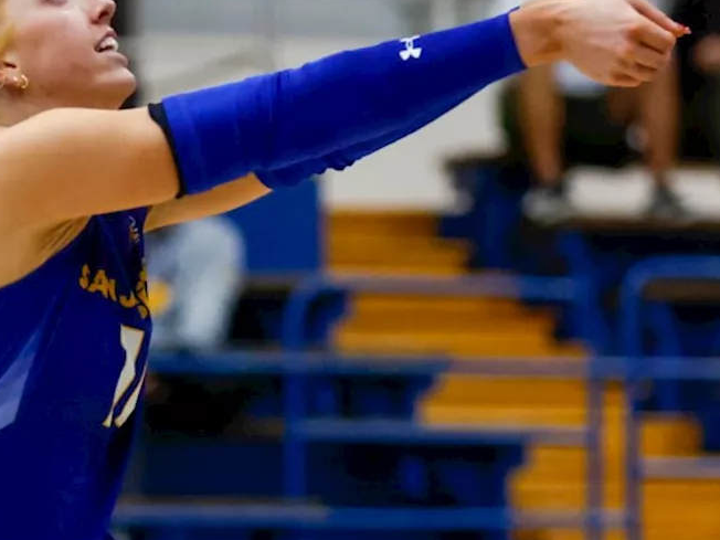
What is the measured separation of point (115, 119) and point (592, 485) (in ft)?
28.0

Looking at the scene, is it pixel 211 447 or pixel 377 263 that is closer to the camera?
pixel 211 447

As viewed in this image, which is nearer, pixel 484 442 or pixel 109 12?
pixel 109 12

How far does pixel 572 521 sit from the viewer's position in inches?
507

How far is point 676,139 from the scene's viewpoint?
53.2 ft

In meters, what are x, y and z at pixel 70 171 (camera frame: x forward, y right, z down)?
(4.66, -0.33, -0.11)

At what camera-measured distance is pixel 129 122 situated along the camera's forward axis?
4.69 m

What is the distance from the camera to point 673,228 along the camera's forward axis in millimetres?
15775

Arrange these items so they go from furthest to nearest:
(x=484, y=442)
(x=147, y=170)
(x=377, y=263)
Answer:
(x=377, y=263) → (x=484, y=442) → (x=147, y=170)

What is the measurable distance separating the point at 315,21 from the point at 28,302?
16.0 m

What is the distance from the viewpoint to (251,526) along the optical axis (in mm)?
12735

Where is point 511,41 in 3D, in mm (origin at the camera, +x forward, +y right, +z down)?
(4713, 173, -260)

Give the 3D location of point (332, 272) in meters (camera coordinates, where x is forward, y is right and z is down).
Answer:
(16.79, -0.11, 0.01)

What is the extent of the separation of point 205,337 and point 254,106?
8877 mm

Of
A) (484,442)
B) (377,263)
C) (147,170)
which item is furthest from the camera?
(377,263)

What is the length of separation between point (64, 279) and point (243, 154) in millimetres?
306

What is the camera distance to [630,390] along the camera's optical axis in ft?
41.5

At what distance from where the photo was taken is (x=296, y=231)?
1509 centimetres

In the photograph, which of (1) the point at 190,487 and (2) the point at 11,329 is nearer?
(2) the point at 11,329

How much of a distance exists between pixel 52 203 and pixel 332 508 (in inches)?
376

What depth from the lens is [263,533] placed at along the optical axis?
13560mm

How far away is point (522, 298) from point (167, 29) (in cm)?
449

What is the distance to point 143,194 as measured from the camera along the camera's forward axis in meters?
4.71
